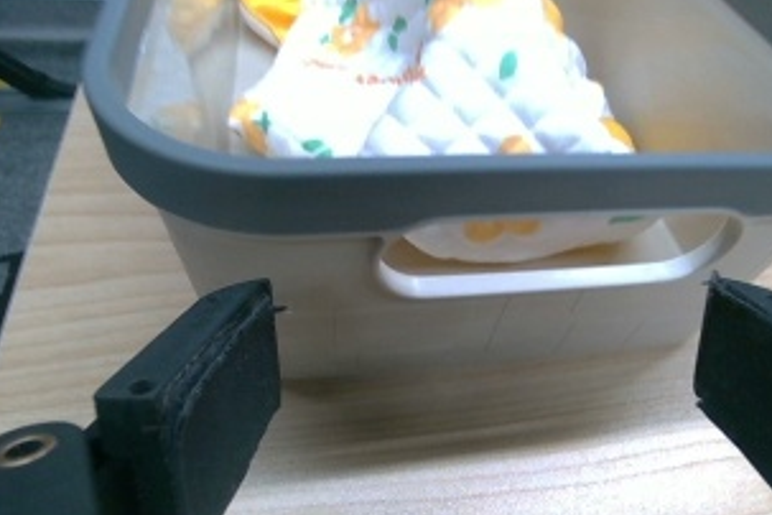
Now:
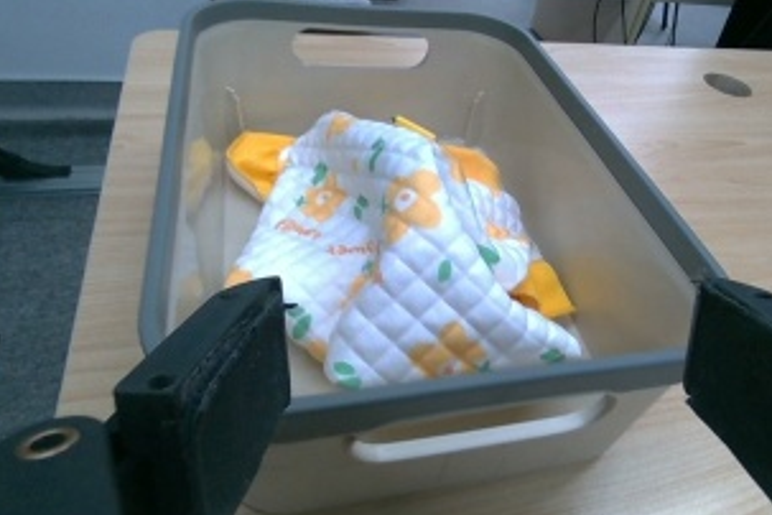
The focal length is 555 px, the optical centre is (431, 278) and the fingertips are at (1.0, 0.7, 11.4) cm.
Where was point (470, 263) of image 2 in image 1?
[542, 54]
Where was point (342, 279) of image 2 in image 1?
[373, 110]
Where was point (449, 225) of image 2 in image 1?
[516, 3]
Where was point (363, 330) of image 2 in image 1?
[400, 138]
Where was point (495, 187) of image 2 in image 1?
[560, 30]
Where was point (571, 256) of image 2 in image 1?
[650, 121]
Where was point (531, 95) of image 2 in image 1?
out of view
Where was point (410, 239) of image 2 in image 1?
[463, 22]
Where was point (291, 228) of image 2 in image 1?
[312, 64]
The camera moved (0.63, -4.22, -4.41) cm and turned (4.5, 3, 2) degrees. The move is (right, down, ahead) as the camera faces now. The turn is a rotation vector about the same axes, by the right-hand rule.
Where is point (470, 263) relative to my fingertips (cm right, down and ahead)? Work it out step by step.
Match in image 1: (542, 54)
Lens distortion: small
With the camera's turn undone = (542, 54) rotated by (-4.5, -3, -2) degrees = (503, 102)
Shift in y = 102 - 263 = -161 px
Pixels from centre = 102 - 278 = -176 px
Depth = (focal length · move down - pixels from centre · move ahead) / shift = (555 · (-4.22) - (-176) · (-4.41)) / (-161) = (-2342.1 - 776.16) / (-161) = -3118.26 / (-161) = 19.4 cm
Right of the camera = (x - centre x) · depth / focal length = (470 - 431) · 19.4 / 555 = 1.4 cm
Down from the camera = (y - centre y) · depth / focal length = (263 - 278) · 19.4 / 555 = -0.5 cm
From the fingertips = (right, down, depth) - fingertips = (1.4, -0.5, 19.4) - (1.0, 0.7, 11.4) = (0.4, -1.2, 8.0) cm
Would closing now pinch that exact spot? no
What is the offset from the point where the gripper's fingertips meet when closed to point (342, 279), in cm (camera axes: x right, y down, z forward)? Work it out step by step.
Match in image 1: (373, 110)
Lens distortion: small
With the camera's turn undone = (373, 110) rotated by (-4.5, -3, -2) degrees = (340, 158)
Shift in y = 158 - 279 = -121 px
Pixels from centre = 158 - 278 = -120 px
Depth = (focal length · move down - pixels from centre · move ahead) / shift = (555 · (-4.22) - (-120) · (-4.41)) / (-121) = (-2342.1 - 529.2) / (-121) = -2871.3 / (-121) = 23.7 cm
Right of the camera = (x - centre x) · depth / focal length = (342 - 431) · 23.7 / 555 = -3.8 cm
Down from the camera = (y - centre y) · depth / focal length = (279 - 278) · 23.7 / 555 = 0.0 cm
From the fingertips = (right, down, depth) - fingertips = (-3.8, 0.0, 23.7) - (1.0, 0.7, 11.4) = (-4.8, -0.7, 12.3) cm
Would closing now pinch that exact spot? no
